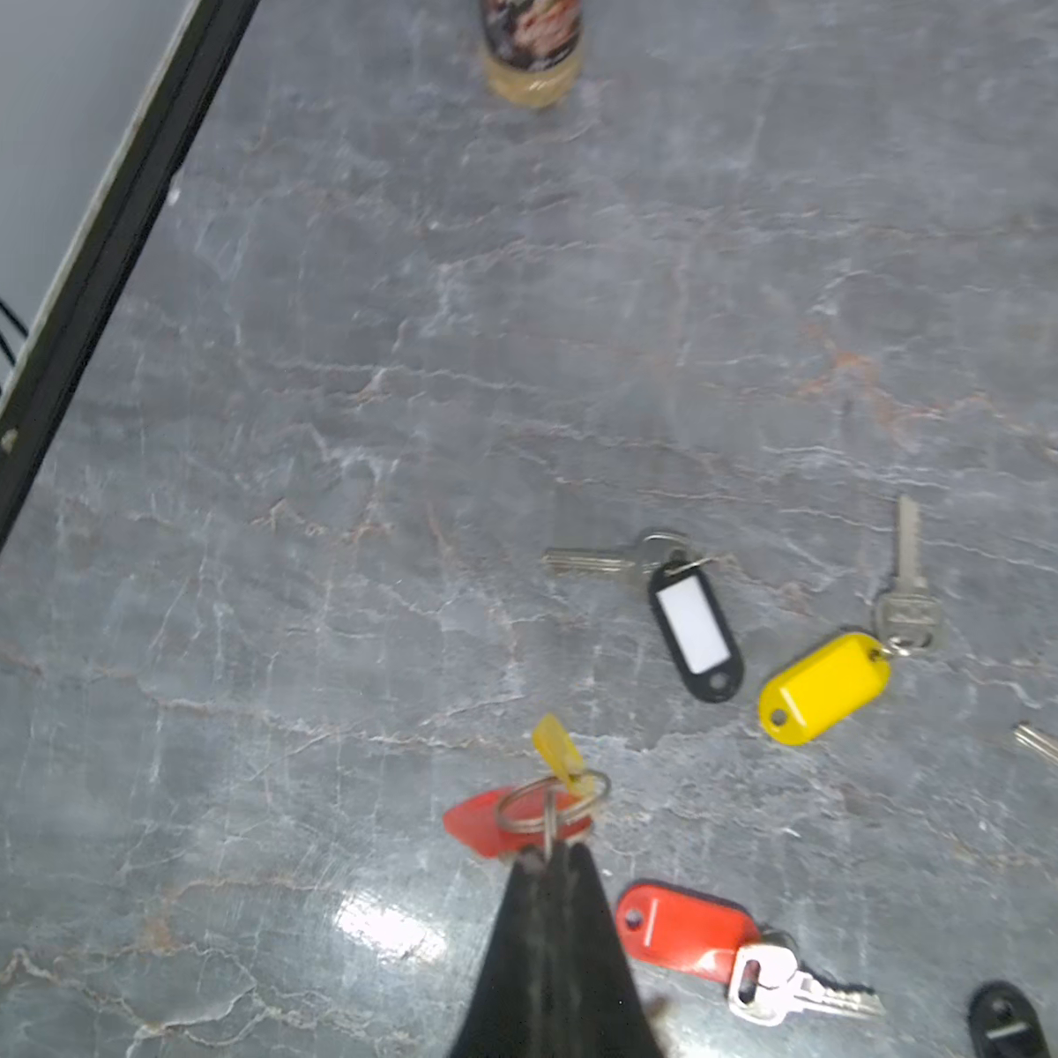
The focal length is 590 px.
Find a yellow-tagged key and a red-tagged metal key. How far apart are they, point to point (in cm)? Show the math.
Yellow-tagged key: at (839, 677), depth ~ 20.4 cm
Red-tagged metal key: at (469, 821), depth ~ 20.1 cm
Difference across the image ~ 13.5 cm
Depth difference = 20.4 - 20.1 = 0.3 cm
Total distance = sqrt(difference across the image**2 + depth difference**2) = sqrt(13.5**2 + 0.3**2) = 13.5 cm
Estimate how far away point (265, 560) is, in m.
0.21
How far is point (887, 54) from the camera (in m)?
0.23
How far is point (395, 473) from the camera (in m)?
0.21
